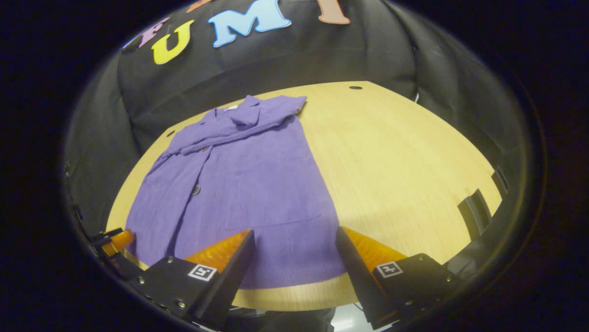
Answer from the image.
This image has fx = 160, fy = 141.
1. Work out how far point (x=322, y=88) is from the camera's viewpoint.
52.1 centimeters.
2. What's the camera depth reading for point (x=268, y=56)?
48.0 centimeters.
3. Depth of point (x=312, y=271) from the viewer?
11.5 centimeters.
4. Is it more than 40 centimeters from the camera to point (x=370, y=70)? Reply YES or NO.
YES.
5. distance camera point (x=357, y=80)
58.4 centimeters.
6. How much distance lies between point (x=357, y=80) and point (x=312, y=271), point to point?
80.1 centimeters.
